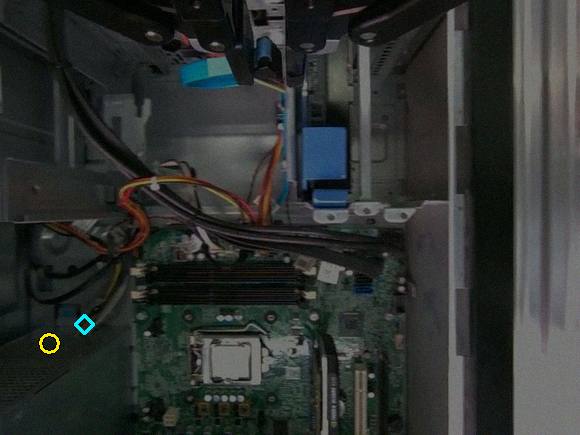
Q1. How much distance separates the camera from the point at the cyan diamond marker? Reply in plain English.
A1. Roughly 31.4 centimeters from the viewpoint.

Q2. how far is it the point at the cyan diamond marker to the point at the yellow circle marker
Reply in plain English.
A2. I get 2.9 centimeters.

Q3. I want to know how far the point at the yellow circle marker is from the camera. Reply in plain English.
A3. 29.5 centimeters, roughly.

